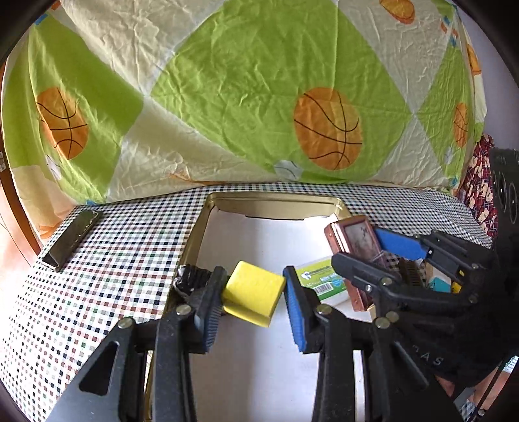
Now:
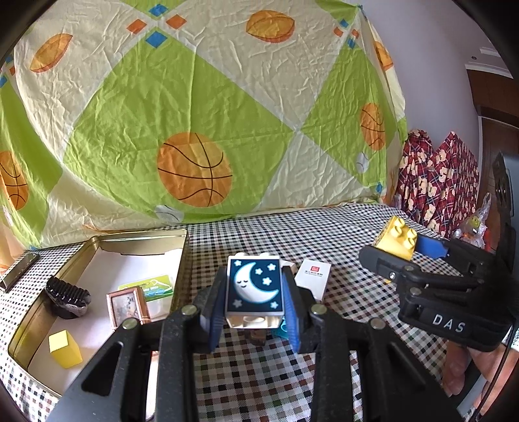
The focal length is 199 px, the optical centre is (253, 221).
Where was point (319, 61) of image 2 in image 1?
[433, 52]
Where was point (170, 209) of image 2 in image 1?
[294, 166]
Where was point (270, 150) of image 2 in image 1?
[394, 127]
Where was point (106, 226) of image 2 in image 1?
[205, 177]
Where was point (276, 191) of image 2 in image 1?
[389, 166]
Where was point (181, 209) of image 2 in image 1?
[305, 167]
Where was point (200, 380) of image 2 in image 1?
hidden
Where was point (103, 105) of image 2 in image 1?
[225, 31]
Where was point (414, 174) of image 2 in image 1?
[480, 176]
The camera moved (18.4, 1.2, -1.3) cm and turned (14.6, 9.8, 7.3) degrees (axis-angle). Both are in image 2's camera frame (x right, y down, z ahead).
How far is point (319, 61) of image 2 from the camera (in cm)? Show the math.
In image 1: (433, 52)
Lens distortion: too large to triangulate
Depth by eye ≈ 37.5 cm
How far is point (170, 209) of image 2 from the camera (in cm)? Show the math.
In image 1: (294, 166)
Lens distortion: too large to triangulate
Depth by eye ≈ 39.9 cm
